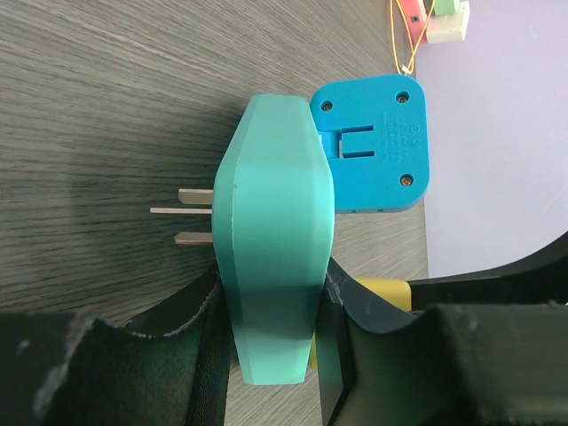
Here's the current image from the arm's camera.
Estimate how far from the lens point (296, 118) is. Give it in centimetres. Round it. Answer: 13
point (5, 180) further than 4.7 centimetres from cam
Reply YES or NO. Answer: YES
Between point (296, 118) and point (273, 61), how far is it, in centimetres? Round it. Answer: 12
